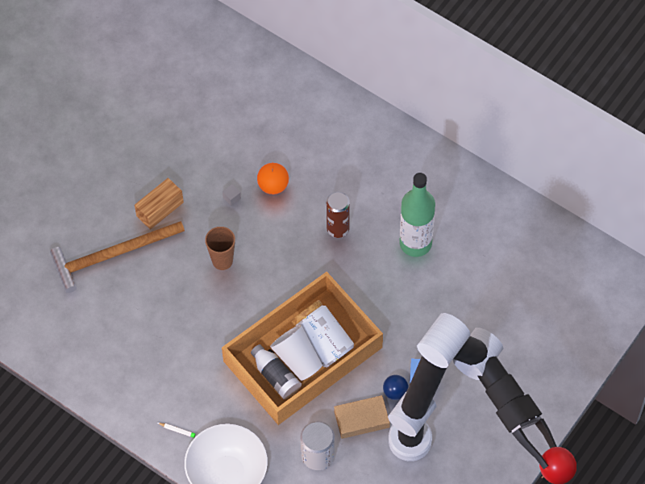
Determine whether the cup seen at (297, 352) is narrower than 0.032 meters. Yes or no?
no
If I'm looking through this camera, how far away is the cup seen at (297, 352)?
Roughly 4.51 meters from the viewpoint.
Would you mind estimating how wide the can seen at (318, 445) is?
Close to 0.07 meters.
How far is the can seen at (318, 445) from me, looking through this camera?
4.42 meters from the camera.
